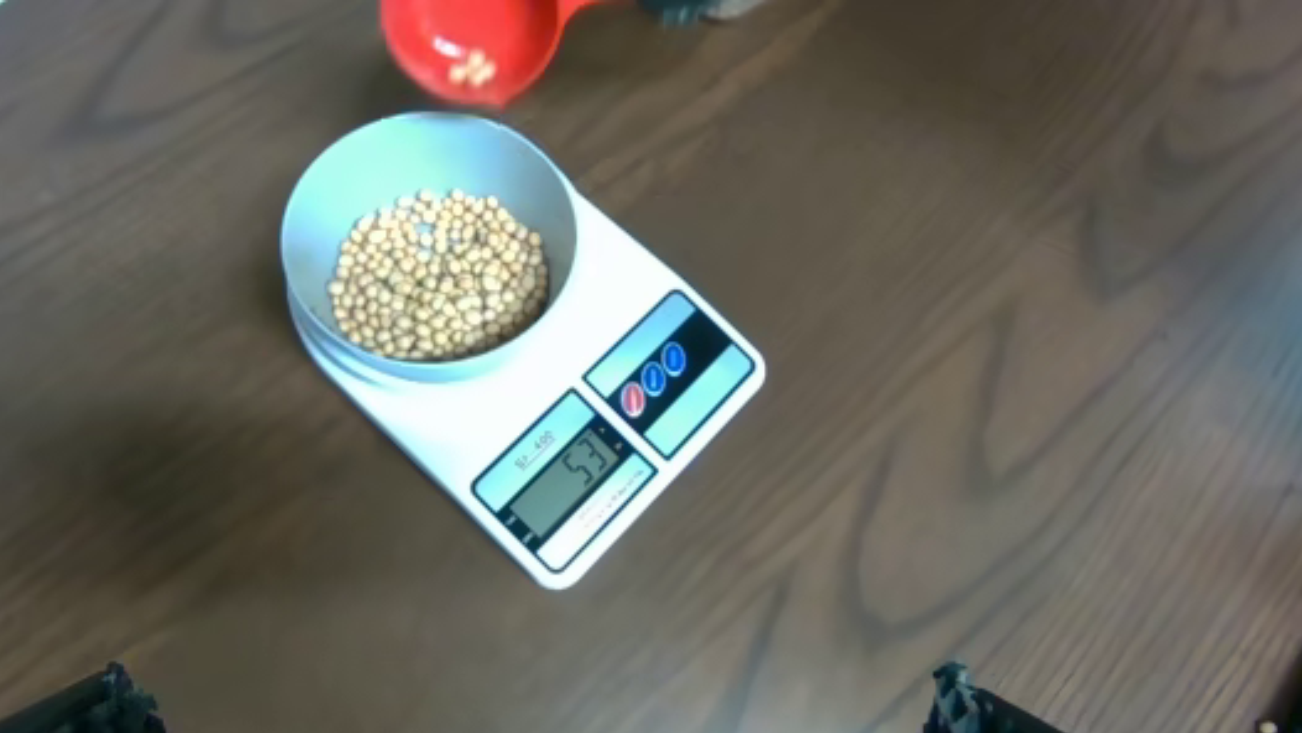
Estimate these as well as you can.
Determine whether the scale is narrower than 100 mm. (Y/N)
N
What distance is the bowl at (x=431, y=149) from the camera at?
about 360 mm
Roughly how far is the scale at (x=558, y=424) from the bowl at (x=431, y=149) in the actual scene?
about 136 mm
